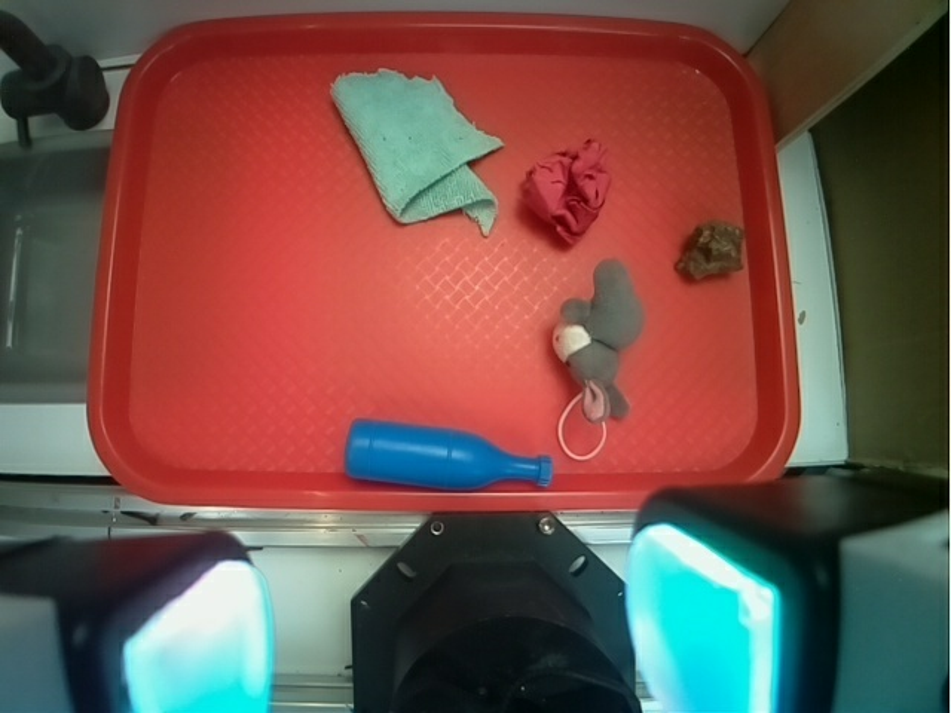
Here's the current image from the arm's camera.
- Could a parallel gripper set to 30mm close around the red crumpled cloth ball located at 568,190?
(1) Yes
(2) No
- (2) No
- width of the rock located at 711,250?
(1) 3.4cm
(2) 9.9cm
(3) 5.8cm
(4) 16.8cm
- (1) 3.4cm
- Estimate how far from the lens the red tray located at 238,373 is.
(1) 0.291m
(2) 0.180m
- (1) 0.291m
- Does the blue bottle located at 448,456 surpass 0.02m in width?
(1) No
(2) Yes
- (2) Yes
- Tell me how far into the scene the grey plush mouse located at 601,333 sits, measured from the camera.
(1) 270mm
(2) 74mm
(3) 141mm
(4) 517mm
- (1) 270mm
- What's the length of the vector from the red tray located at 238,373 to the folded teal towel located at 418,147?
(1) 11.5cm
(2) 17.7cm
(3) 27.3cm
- (2) 17.7cm
